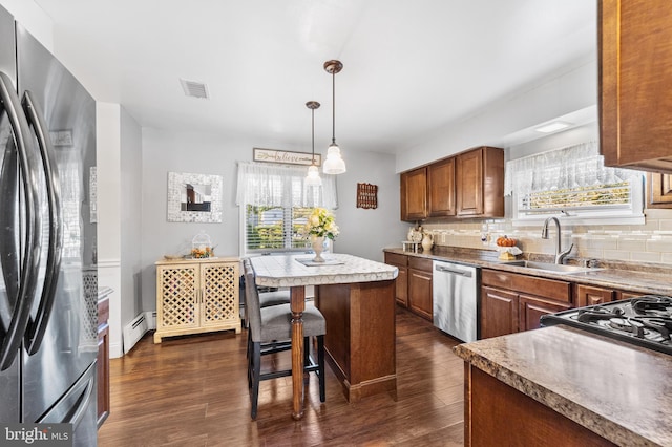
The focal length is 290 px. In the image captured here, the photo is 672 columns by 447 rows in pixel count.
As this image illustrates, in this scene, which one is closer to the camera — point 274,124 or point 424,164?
point 274,124

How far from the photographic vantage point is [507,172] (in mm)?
3281

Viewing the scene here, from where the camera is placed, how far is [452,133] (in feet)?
11.7

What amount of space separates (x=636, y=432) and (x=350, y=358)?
5.79 ft

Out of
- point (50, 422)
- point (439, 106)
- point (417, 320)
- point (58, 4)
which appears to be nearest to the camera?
point (50, 422)

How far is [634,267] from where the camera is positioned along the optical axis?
7.44 ft

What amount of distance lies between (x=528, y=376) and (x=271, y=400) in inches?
77.5

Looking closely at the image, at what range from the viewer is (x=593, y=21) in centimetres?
176

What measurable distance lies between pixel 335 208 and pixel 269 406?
9.56 feet

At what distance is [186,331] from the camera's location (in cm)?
321

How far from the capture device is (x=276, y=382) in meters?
2.36

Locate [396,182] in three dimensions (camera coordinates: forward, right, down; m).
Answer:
(4.95, 1.03, -0.71)

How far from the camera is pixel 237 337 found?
3297mm

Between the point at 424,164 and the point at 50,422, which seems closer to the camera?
the point at 50,422

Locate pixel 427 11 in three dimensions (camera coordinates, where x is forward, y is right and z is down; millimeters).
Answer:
(1691, 537, -1243)

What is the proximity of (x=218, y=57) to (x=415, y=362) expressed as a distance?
9.86 ft

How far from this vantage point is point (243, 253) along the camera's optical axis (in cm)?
395

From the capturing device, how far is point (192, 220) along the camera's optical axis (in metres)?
3.74

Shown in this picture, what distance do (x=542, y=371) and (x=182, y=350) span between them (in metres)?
3.20

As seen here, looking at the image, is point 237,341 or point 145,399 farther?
point 237,341

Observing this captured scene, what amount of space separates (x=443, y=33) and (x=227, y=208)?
316 centimetres

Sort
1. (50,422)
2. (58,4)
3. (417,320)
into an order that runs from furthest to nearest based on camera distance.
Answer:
(417,320)
(58,4)
(50,422)

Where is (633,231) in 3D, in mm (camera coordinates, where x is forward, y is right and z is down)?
(2328, 2396, 63)
